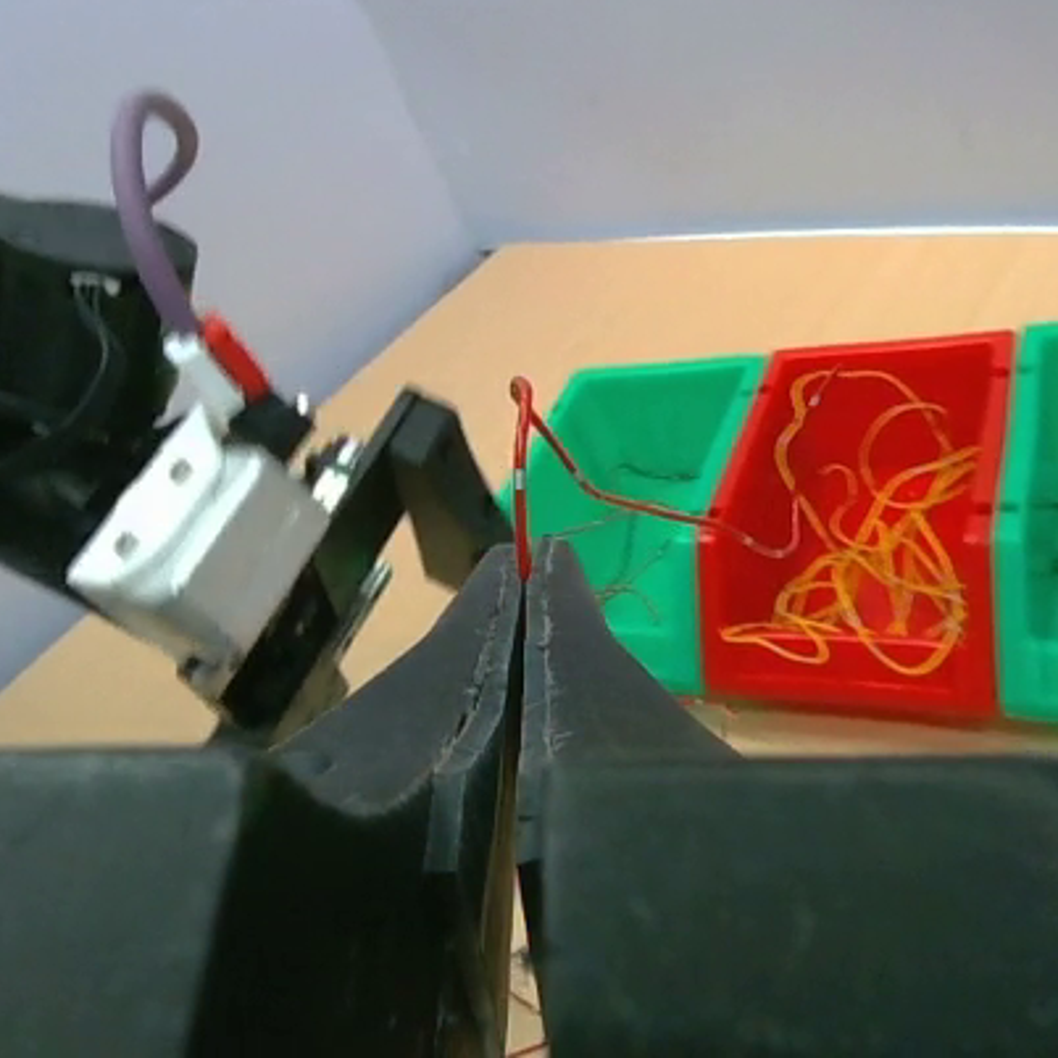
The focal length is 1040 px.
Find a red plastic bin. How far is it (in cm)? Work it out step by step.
Position in the image: (846, 656)
Opposite edges: (711, 512), (989, 525)
Span in the image = √((989 − 711)² + (525 − 512)²) = 278 px
True span ≈ 11.5 cm
Distance from the camera = focal length × true span ÷ span in the image = 1040 × 11.5 ÷ 278 = 43.0 cm
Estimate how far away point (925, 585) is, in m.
0.461
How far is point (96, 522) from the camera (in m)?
0.298
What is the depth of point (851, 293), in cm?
70.3
